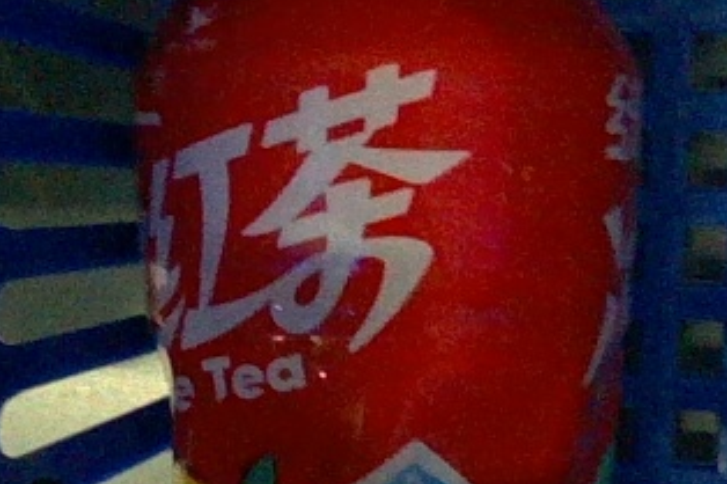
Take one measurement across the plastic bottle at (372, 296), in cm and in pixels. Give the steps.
Real size: about 5.9 cm
Endpoints: (149, 296), (628, 296)
Size in pixels = 628 - 149 = 479 px
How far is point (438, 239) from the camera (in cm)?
9.8
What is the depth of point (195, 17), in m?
0.107
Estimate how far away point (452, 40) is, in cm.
9.7
